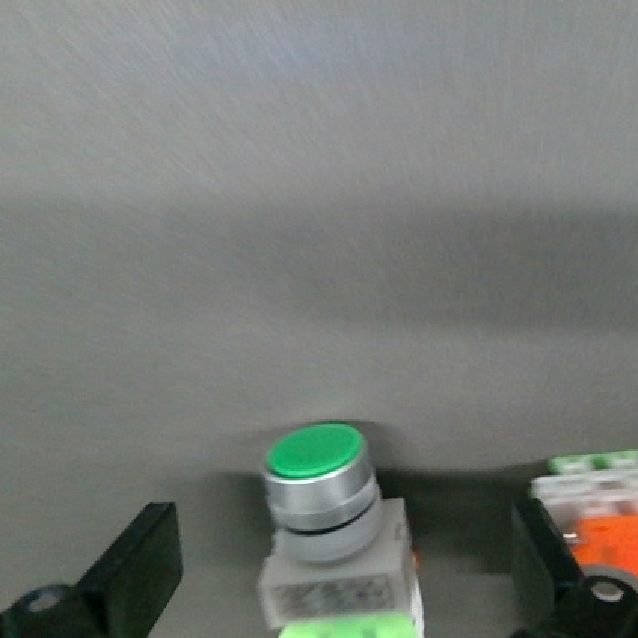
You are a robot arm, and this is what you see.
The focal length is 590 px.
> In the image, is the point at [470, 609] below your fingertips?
Yes.
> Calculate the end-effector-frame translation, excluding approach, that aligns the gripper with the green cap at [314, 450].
Left: 0.3 in and up: 1.3 in.
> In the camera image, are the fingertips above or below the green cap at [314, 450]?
Below.
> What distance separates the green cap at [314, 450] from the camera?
5.7 in.
